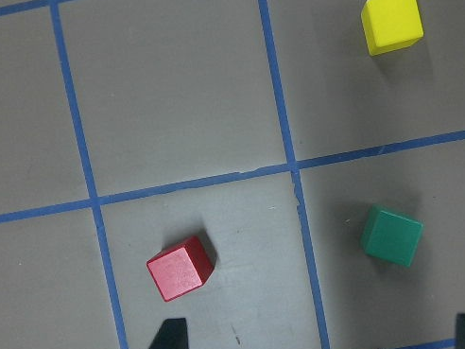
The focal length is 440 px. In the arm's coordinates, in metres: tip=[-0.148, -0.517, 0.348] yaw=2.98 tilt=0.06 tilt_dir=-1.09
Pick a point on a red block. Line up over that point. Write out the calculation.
Red block: at (181, 268)
Spot straight below the gripper: (306, 199)
Gap right in the picture ~ -0.134 m
Gap up in the picture ~ -0.067 m
Picture right, in the arm's axes = (cos(yaw), sin(yaw)) = (cos(2.98), sin(2.98)) = (-0.987, 0.161)
Picture up, in the arm's axes = (-sin(yaw), cos(yaw)) = (-0.161, -0.987)
Move = gap right * picture right + gap up * picture up = -0.134 * (-0.987, 0.161) + (-0.067) * (-0.161, -0.987) = (0.143, 0.045) m
Target = tip + move = (-0.148, -0.517) + (0.143, 0.045) = (-0.005, -0.472) m
Distance to move = sqrt(0.143**2 + 0.045**2) = 0.150 m
Lined up before the move (within 0.02 m)? 0.150 >= 0.02, so no
